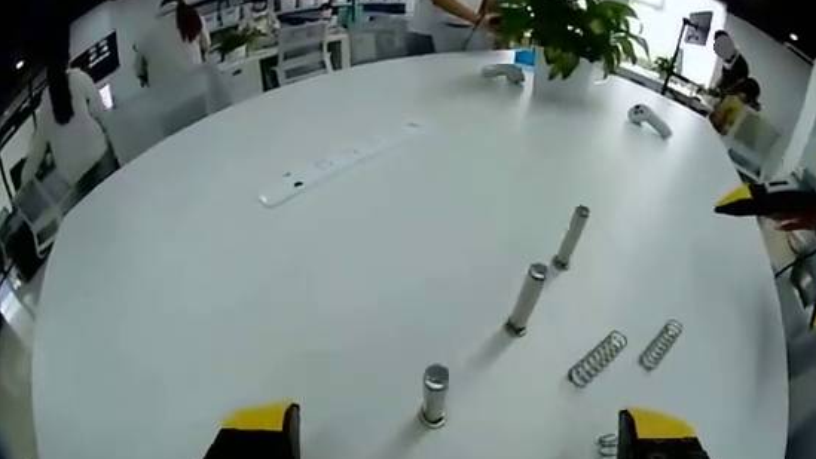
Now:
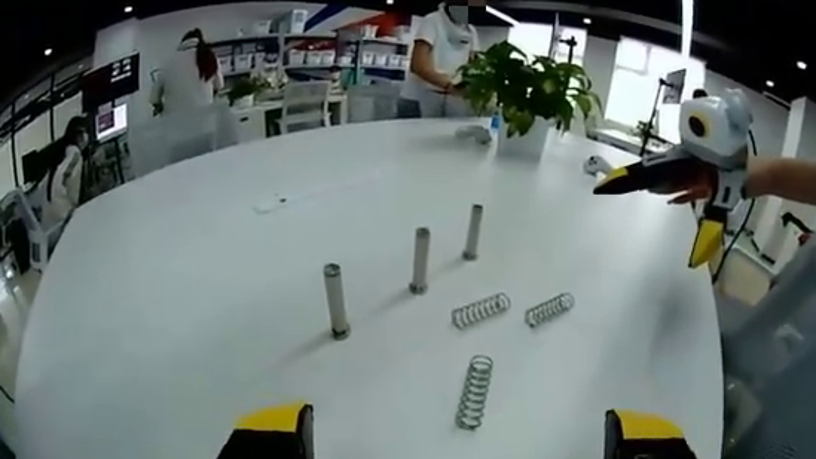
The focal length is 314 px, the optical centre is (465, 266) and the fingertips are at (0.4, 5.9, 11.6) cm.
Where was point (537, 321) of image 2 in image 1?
[653, 363]
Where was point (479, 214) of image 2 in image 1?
[583, 219]
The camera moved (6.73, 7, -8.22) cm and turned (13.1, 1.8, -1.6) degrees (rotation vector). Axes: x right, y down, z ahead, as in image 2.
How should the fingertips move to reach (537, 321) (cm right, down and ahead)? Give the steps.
In image 1: (653, 363)
Lens distortion: too large to triangulate
Estimated depth ~ 25.6 cm
Right of the camera ~ 6.1 cm
Down from the camera ~ 4.6 cm
From the fingertips = (right, down, depth) - fingertips = (6.1, 4.6, 25.6) - (0.4, 5.9, 11.6) = (5.7, -1.3, 14.0) cm
Is that point where the fingertips would close? no
